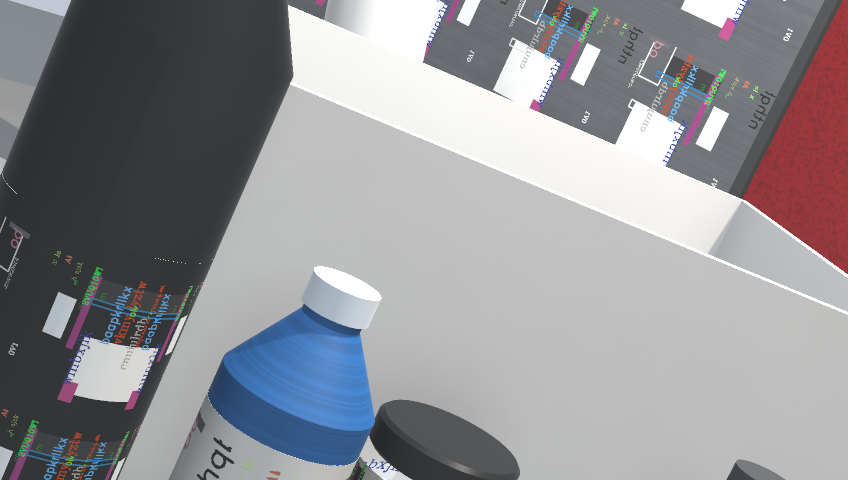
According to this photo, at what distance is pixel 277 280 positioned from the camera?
720mm

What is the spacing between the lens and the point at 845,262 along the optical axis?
79.51 inches

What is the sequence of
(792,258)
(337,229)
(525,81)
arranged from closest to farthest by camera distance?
(337,229)
(792,258)
(525,81)

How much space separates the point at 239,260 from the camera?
71.4 centimetres

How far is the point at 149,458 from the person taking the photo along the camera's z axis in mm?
733

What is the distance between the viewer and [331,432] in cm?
64.8

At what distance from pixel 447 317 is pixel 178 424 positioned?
0.130m

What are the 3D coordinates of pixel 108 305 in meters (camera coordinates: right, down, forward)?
(-0.117, 0.024, 0.605)

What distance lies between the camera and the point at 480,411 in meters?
0.757

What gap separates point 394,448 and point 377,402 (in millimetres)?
70

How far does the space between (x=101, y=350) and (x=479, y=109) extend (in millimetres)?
455

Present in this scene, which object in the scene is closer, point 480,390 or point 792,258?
point 480,390

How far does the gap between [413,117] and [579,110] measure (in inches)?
12.61

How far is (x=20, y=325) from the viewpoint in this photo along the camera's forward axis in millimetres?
604

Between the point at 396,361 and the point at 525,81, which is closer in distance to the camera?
the point at 396,361

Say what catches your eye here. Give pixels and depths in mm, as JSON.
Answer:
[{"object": "bottle", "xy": [290, 394], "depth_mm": 645}]

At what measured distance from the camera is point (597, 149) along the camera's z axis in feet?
3.421

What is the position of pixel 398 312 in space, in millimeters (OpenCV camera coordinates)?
(-11, 33, 735)
